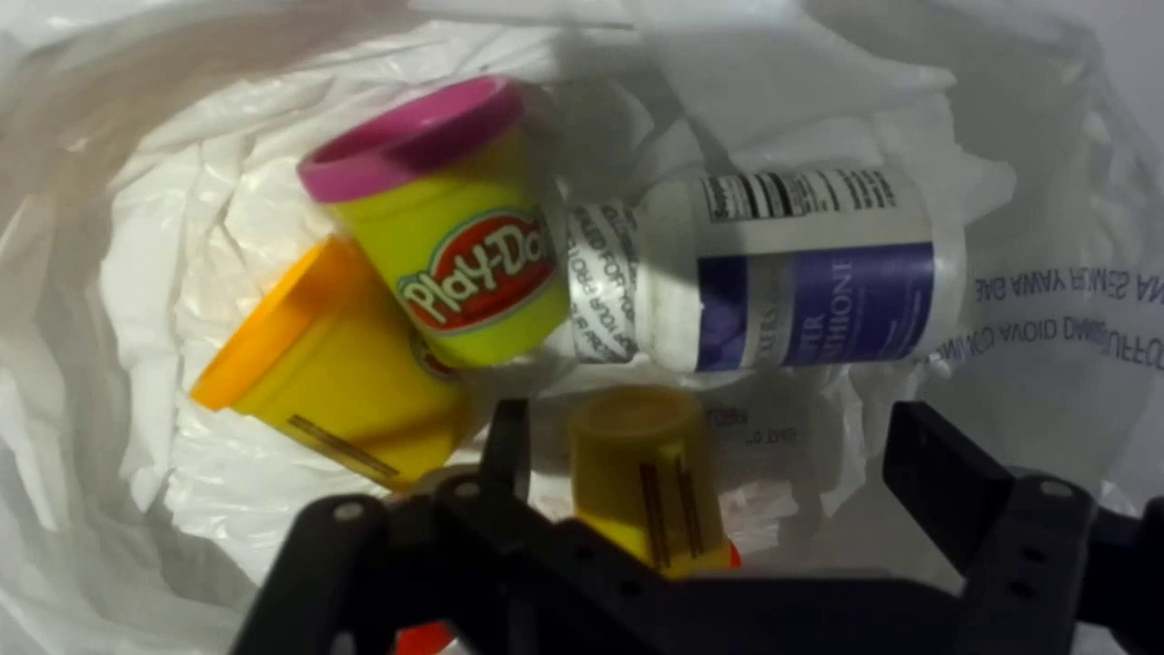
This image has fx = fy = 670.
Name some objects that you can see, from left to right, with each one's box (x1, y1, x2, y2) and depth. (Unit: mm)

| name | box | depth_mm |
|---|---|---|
| white plastic bag | [0, 0, 1164, 653] | 172 |
| yellow Play-Doh container | [191, 237, 468, 489] | 150 |
| yellow Play-Doh container | [298, 77, 568, 368] | 132 |
| yellow Play-Doh container | [567, 387, 738, 578] | 165 |

